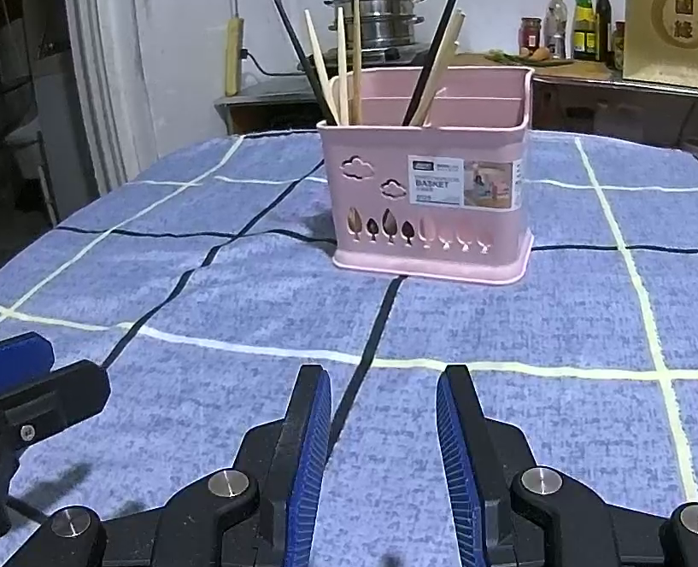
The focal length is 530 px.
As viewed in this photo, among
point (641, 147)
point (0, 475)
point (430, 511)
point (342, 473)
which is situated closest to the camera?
point (0, 475)

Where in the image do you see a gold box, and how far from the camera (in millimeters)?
(683, 24), 923 millimeters

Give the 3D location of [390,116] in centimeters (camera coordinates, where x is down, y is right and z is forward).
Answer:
(-12.4, 3.0, 37.8)

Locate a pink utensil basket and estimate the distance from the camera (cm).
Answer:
(432, 192), 34.9 cm

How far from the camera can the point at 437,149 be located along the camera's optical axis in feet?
1.086

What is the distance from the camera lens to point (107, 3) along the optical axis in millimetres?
1098

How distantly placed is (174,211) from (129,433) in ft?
1.124

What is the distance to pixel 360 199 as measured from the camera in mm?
376

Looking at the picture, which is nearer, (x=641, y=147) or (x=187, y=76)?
(x=641, y=147)

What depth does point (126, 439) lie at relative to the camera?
10.05 inches

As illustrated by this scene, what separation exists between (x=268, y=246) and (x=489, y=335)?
21.3 centimetres

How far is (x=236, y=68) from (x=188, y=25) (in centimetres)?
20.9

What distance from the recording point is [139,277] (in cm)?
41.5

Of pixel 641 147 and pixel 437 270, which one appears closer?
pixel 437 270

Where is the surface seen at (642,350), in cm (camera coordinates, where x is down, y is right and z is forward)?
(4.1, 16.9, 26.9)

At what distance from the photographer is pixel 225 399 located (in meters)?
0.281

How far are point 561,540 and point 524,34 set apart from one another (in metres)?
1.708

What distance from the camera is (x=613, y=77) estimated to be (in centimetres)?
108.4

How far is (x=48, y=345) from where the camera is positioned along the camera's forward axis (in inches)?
7.07
